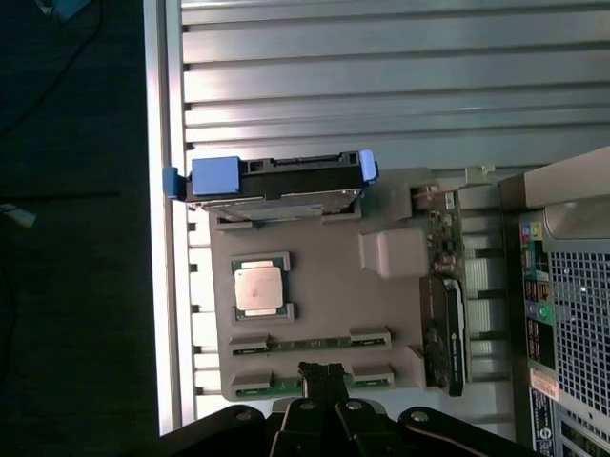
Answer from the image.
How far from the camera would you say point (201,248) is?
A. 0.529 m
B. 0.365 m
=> B
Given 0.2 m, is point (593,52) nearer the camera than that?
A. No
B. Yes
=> A
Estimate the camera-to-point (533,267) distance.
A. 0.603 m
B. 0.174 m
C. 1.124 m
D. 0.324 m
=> D
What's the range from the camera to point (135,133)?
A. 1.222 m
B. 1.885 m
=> A
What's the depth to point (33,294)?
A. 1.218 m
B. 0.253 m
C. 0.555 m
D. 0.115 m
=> A
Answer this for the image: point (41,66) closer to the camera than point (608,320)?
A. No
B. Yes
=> A
